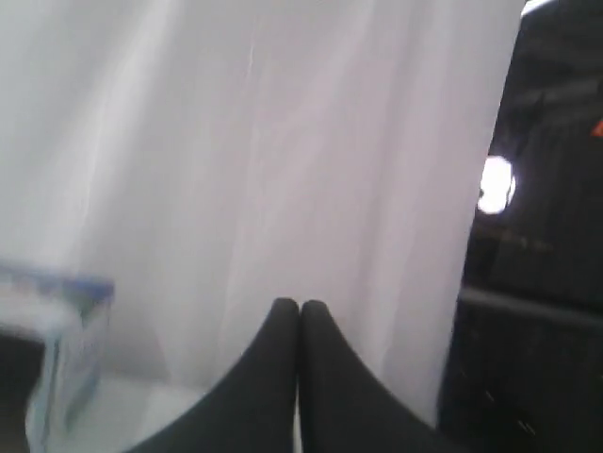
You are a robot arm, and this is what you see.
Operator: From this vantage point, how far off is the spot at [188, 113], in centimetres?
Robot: 72.5 centimetres.
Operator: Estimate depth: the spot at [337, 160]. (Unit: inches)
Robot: 30.1 inches.
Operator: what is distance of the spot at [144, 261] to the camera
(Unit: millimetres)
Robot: 742 millimetres.
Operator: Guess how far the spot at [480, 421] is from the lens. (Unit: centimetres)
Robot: 147.7 centimetres.
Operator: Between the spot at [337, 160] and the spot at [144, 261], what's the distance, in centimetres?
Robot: 35.0 centimetres.
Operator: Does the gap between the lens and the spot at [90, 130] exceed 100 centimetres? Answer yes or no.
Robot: No.
